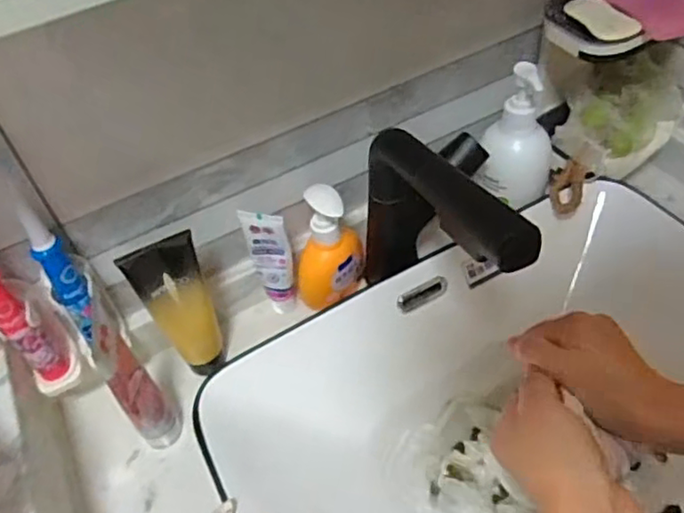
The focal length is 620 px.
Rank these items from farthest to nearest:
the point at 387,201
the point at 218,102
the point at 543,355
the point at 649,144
the point at 649,144 → the point at 387,201 → the point at 218,102 → the point at 543,355

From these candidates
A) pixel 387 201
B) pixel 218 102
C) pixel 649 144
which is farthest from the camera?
pixel 649 144

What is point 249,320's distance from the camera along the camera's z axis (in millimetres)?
611

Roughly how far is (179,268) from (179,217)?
5.1 centimetres

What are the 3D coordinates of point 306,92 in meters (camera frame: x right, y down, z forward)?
(-0.029, -0.134, 0.500)

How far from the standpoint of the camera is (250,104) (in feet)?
1.581

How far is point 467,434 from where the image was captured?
21.63 inches

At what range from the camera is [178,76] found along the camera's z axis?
0.429m

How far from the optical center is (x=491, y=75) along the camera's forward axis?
0.586m

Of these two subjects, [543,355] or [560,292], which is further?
[560,292]

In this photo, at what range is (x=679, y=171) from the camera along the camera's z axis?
2.102 feet

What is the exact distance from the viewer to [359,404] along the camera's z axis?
549 millimetres

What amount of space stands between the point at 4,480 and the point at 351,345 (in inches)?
10.99

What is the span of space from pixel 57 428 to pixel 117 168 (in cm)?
23.5

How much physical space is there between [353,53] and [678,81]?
1.077ft

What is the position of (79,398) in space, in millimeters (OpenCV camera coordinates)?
(-235, 128, 551)

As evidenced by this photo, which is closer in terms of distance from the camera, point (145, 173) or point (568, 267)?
point (145, 173)

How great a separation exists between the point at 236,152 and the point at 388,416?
27.0cm

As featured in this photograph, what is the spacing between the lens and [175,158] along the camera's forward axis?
0.479 metres

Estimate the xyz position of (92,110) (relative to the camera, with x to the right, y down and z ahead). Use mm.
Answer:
(-168, -98, 410)

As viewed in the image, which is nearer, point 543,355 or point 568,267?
point 543,355

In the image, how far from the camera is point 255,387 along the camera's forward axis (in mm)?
505

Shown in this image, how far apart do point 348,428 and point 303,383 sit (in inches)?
2.25
